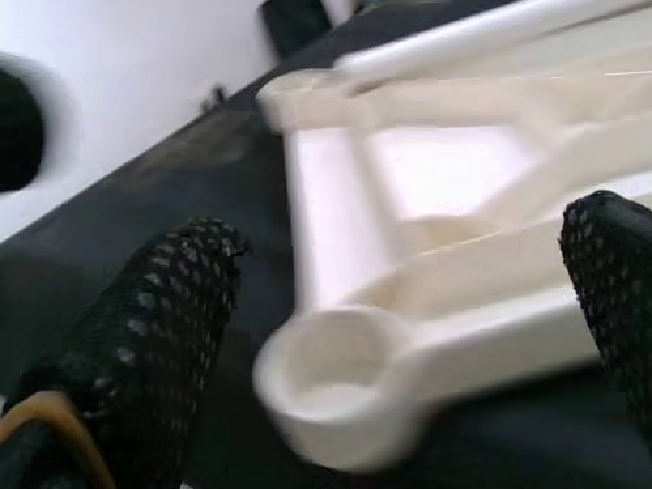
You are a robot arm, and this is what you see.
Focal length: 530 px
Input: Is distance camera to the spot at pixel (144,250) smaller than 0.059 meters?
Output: No.
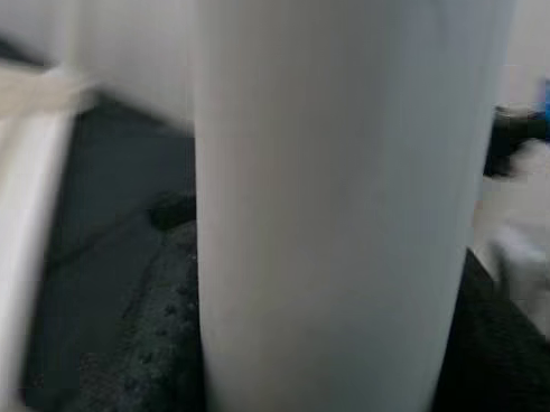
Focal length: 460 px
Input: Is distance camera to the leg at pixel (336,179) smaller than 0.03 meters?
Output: No.
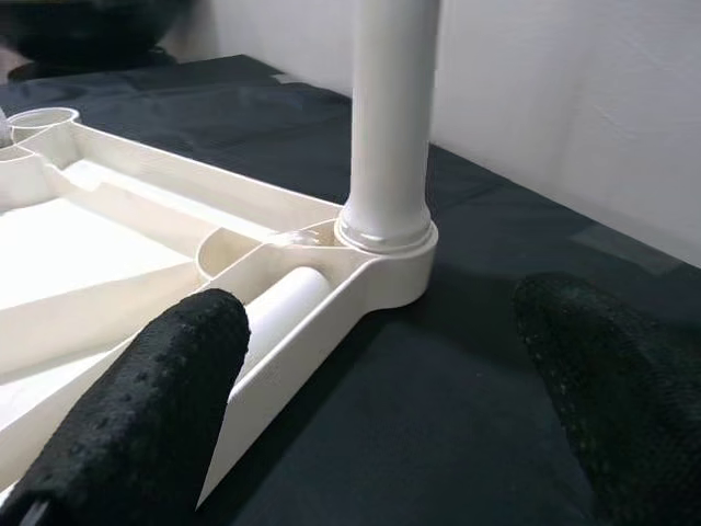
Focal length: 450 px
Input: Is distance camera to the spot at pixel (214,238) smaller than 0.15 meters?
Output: No.
